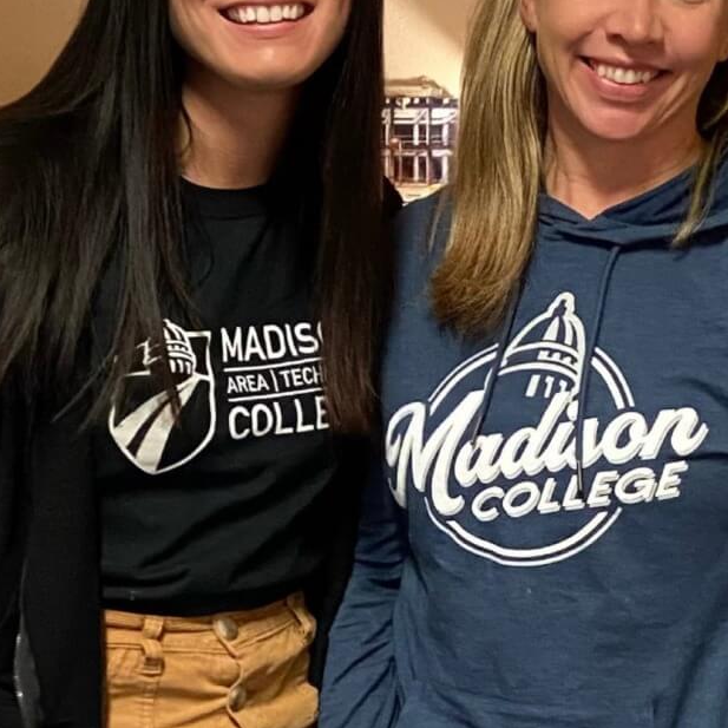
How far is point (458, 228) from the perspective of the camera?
3.71 ft

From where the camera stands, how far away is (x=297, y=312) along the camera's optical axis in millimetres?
1194

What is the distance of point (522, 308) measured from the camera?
3.56 feet

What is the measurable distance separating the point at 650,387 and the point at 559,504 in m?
0.11

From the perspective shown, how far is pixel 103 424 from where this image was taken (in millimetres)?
1108

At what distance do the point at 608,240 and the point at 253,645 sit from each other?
458mm

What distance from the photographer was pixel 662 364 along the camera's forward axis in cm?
101

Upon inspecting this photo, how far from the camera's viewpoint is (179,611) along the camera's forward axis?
115 centimetres

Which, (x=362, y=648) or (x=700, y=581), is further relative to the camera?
(x=362, y=648)

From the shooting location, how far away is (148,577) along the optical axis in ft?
3.71

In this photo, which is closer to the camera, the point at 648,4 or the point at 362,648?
the point at 648,4

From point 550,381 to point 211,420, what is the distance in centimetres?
28

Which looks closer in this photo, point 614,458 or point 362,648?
point 614,458

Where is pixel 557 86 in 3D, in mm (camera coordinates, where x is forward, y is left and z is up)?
(1086, -156, 224)

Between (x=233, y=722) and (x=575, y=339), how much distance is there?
1.45 feet

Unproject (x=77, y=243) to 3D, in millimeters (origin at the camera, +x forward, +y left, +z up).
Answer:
(1094, 230, 97)

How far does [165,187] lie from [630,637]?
52 cm

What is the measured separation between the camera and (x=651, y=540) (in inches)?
39.7

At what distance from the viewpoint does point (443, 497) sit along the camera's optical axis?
108cm

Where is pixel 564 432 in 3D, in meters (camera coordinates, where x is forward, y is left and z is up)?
(1.04, -0.15, -0.05)

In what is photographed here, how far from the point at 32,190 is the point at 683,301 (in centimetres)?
52
